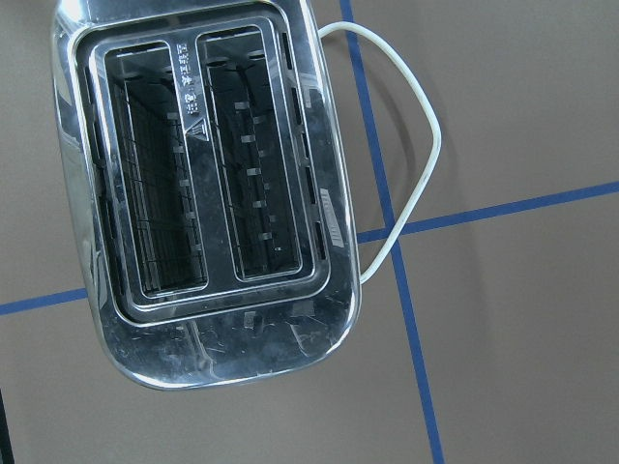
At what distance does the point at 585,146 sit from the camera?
1.424 ft

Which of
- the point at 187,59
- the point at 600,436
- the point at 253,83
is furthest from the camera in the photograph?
the point at 600,436

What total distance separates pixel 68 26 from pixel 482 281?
0.389m

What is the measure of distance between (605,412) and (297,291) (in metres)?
0.370

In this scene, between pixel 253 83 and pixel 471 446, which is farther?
pixel 471 446

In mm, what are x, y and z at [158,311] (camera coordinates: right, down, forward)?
(-84, 43, 250)

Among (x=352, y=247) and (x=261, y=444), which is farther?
(x=261, y=444)

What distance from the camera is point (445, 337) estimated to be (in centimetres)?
43.2

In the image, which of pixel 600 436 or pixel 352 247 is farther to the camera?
pixel 600 436

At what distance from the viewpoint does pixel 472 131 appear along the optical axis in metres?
0.436

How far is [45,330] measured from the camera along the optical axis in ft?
1.426

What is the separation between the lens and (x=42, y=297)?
43.6 centimetres

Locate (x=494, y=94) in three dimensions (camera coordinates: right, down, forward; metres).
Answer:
(0.180, -0.136, 0.436)

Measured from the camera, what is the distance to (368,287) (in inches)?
17.10

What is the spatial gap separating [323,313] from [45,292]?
32.3 centimetres

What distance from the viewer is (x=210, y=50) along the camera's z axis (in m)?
0.270

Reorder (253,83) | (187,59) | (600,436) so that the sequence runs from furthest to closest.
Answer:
1. (600,436)
2. (253,83)
3. (187,59)

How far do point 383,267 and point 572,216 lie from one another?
0.619 feet

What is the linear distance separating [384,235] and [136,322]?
0.836ft

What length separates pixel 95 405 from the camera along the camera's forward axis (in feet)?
1.421

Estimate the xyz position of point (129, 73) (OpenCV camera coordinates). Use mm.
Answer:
(-112, -99, 278)

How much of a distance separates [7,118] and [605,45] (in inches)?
23.26

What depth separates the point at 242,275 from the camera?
0.270m
